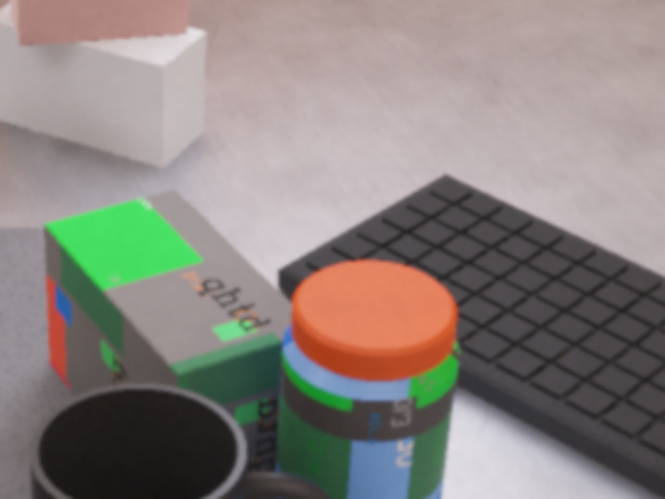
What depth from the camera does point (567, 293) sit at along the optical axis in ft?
2.854

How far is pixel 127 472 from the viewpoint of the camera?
2.338 ft

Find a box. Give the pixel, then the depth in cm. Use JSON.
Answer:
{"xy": [166, 311], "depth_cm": 73.4}

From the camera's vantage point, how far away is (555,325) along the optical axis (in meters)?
0.847

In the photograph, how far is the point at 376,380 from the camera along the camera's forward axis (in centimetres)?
66.4

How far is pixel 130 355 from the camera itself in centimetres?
73.7

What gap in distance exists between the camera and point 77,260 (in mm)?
763
